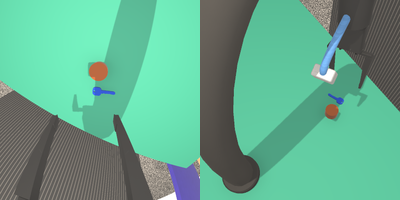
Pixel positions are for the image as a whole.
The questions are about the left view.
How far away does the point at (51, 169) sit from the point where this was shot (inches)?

16.7 in

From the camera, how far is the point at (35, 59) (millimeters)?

220 mm

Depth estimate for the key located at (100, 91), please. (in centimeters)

23.9 cm

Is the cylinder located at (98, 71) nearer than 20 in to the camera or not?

yes

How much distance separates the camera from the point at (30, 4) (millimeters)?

155 mm

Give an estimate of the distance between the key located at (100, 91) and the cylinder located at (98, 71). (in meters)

0.053 m

